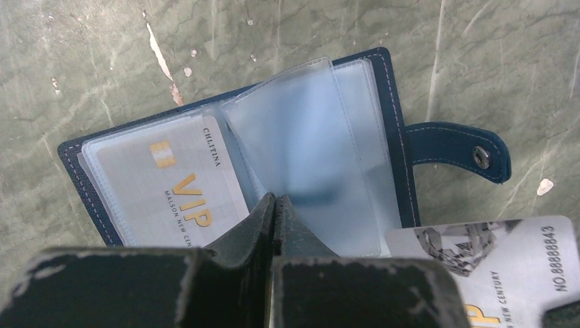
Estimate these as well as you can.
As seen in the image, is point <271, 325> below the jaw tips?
Yes
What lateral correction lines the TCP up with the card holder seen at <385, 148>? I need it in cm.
Right 5.4 cm
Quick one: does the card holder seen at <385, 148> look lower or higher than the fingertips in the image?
Higher
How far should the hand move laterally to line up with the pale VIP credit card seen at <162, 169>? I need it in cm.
Left 5.2 cm
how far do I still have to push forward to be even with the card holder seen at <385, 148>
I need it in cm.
1.9 cm
